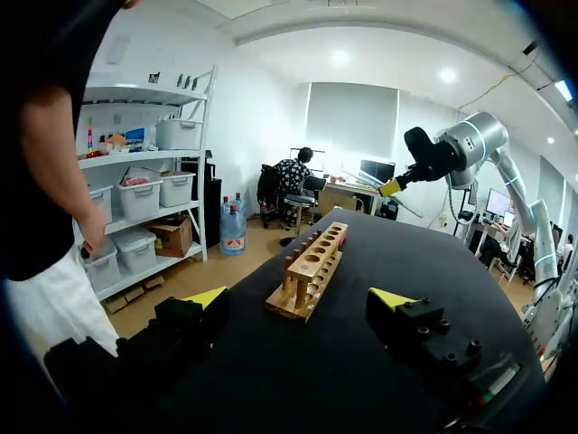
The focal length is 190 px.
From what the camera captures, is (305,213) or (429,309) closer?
(429,309)

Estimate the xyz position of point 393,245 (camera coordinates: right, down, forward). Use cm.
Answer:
(31.3, 8.1, 56.7)

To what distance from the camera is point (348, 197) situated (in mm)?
1611

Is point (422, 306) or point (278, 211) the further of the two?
point (278, 211)

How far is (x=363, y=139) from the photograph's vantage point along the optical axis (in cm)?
257.6

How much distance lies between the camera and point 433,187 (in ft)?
7.60

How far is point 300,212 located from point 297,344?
1882 millimetres

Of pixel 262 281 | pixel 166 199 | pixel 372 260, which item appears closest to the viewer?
pixel 262 281

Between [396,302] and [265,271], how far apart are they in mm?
301

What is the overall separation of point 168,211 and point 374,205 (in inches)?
87.70

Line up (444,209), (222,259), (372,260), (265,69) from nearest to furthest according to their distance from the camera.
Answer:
(372,260) → (222,259) → (265,69) → (444,209)

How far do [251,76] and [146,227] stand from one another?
7.138 feet

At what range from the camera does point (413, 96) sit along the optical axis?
6.591 ft

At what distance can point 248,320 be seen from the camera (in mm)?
236

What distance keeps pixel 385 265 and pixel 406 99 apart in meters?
2.91

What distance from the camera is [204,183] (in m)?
1.62

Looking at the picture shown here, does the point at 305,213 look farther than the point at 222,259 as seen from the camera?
Yes

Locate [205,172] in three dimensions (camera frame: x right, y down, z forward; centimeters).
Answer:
(-95.0, -49.9, 175.1)

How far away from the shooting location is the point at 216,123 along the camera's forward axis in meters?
1.80

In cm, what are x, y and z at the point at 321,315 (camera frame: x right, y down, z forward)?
(3.7, 14.4, 26.5)

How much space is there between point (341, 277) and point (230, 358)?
10.62 inches

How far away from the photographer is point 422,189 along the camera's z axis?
240.4 cm

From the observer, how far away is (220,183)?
1805 millimetres
